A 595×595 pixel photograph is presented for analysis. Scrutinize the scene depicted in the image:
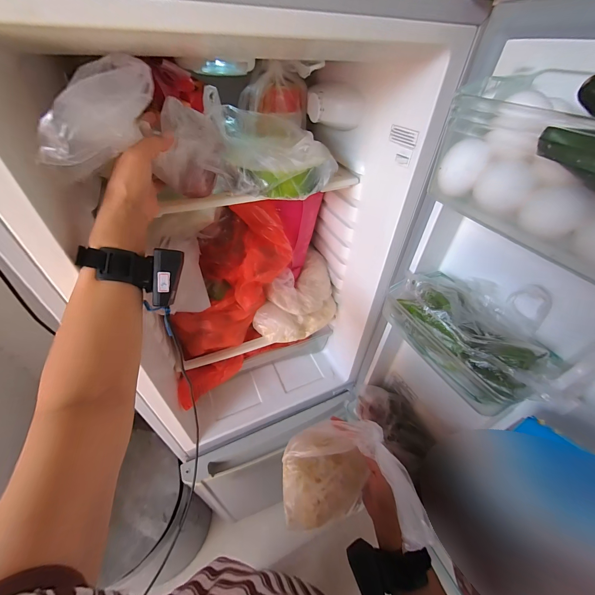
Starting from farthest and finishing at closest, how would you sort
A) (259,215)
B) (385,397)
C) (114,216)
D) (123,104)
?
(385,397) → (259,215) → (114,216) → (123,104)

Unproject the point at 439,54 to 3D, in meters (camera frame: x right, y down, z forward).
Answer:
(0.165, -0.283, 0.313)

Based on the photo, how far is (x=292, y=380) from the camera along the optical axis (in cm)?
81.9

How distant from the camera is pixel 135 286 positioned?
12.05 inches

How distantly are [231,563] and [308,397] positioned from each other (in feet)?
1.62

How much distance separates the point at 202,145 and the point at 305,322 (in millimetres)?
434

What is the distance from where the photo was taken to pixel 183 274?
521 mm

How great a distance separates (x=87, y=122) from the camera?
23.3 cm

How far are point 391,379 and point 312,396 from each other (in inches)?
10.00

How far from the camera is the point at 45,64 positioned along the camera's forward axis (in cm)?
27.9

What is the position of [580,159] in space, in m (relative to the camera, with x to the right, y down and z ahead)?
(0.183, -0.089, 0.173)

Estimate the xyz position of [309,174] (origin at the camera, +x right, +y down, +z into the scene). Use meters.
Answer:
(0.019, -0.187, 0.408)

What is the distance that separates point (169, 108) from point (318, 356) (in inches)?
28.50

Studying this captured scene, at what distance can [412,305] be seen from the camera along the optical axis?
361 millimetres

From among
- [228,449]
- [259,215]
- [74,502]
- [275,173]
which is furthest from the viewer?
[228,449]

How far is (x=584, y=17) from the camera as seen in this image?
222 millimetres

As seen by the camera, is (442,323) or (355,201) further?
(355,201)

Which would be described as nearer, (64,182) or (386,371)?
(64,182)

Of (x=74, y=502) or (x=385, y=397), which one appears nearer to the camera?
(x=74, y=502)

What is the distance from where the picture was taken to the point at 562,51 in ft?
0.78

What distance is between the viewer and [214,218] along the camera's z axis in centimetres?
51.2

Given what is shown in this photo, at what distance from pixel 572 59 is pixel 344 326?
0.58 m

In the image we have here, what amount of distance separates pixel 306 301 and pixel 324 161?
1.026ft
